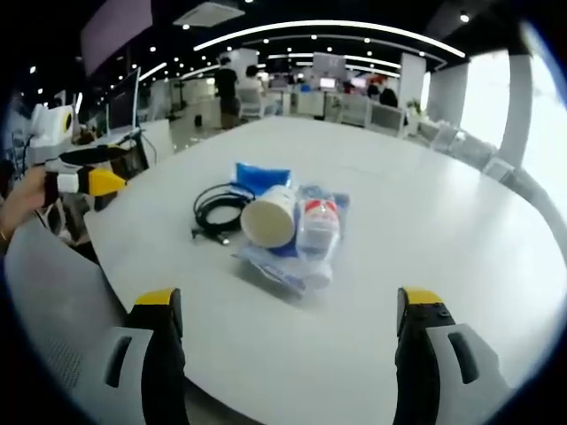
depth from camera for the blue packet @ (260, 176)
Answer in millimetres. 377mm
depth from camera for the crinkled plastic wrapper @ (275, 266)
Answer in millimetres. 229mm
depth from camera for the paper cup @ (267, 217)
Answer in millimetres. 234mm
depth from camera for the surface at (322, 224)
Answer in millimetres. 219mm
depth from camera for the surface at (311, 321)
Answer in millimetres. 179mm
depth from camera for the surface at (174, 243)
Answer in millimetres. 265mm
